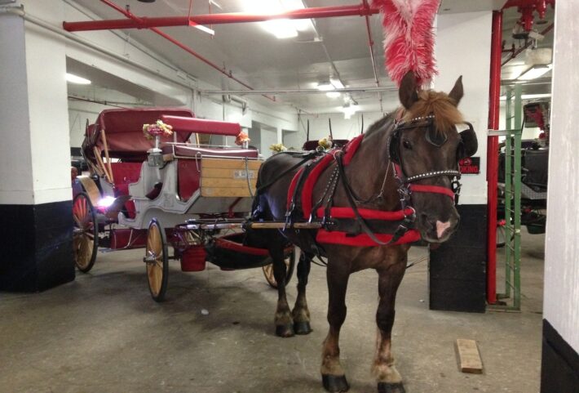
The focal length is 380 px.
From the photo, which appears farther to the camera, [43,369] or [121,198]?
[121,198]

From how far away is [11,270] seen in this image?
177 inches

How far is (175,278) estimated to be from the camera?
505 cm

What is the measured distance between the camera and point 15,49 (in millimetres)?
4215

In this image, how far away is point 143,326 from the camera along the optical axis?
3.46 metres

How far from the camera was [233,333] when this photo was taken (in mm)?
3271

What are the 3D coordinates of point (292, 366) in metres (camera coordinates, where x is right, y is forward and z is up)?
(0.02, 2.70, -1.20)

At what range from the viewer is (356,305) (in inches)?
156

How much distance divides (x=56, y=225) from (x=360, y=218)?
13.8 ft

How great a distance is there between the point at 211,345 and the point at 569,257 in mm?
2796

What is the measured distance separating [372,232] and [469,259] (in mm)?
2070

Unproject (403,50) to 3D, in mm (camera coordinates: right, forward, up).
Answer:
(614, 2049, 788)

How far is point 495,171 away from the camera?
3.75 metres

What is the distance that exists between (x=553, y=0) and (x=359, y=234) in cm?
358

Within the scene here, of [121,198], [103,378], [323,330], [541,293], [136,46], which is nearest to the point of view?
[103,378]

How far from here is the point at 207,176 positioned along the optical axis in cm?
359

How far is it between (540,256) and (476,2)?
4.49 metres

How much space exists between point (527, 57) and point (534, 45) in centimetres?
18

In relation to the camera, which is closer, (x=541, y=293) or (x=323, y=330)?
(x=323, y=330)

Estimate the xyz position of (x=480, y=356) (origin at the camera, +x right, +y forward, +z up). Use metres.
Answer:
(1.42, 2.82, -1.19)

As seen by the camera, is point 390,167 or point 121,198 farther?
point 121,198

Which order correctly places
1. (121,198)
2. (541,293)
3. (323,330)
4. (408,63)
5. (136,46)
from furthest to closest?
(136,46) > (121,198) > (541,293) > (323,330) > (408,63)

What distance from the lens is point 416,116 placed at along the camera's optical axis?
179 centimetres
